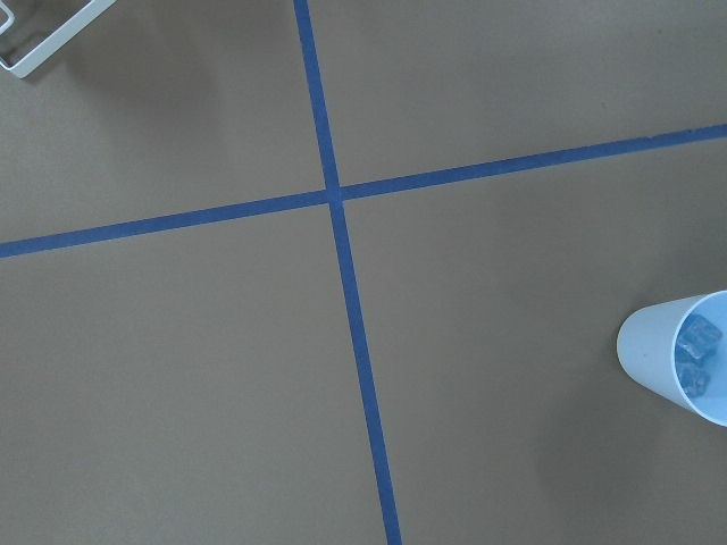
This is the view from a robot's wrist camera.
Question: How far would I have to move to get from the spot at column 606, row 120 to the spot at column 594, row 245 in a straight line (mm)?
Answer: 92

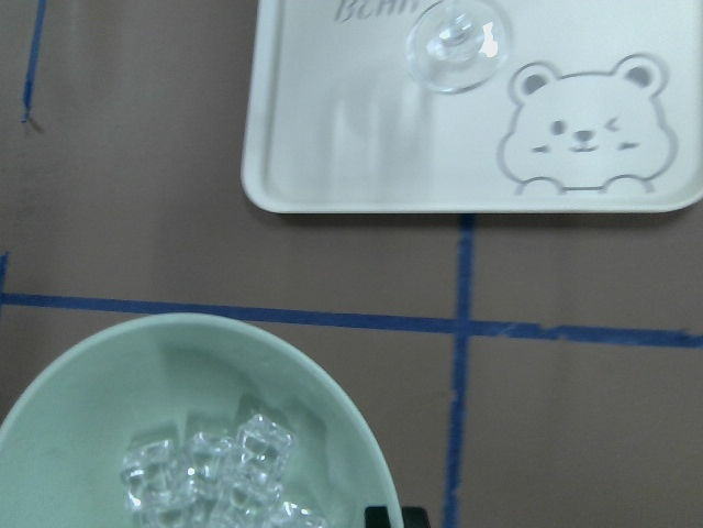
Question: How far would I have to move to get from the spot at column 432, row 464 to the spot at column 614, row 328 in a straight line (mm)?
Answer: 143

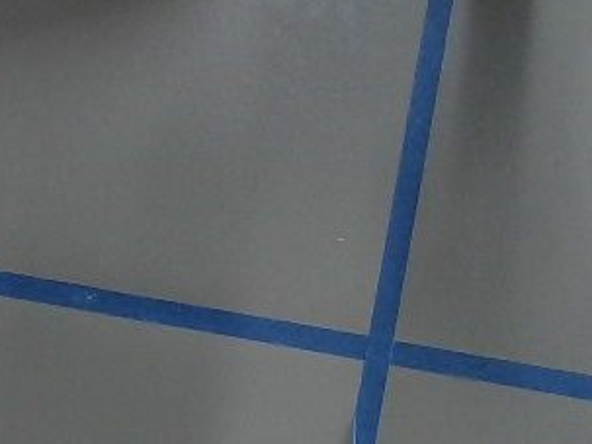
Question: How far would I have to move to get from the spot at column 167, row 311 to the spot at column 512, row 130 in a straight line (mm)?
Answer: 159

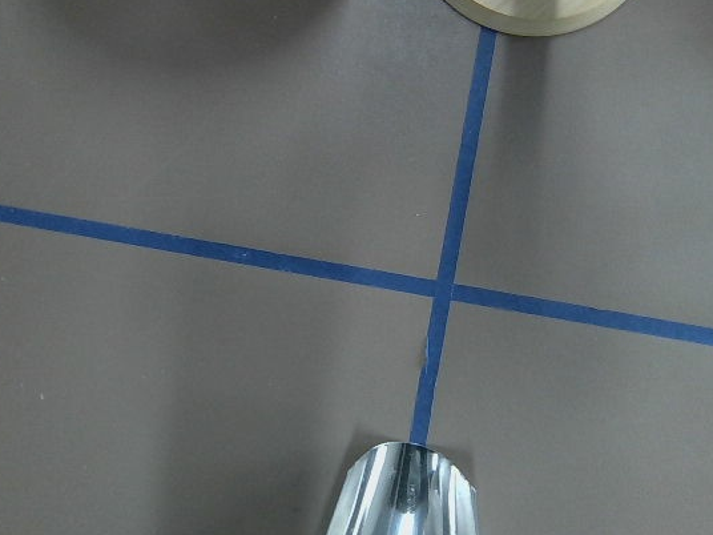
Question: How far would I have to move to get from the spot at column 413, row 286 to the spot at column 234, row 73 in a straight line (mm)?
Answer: 167

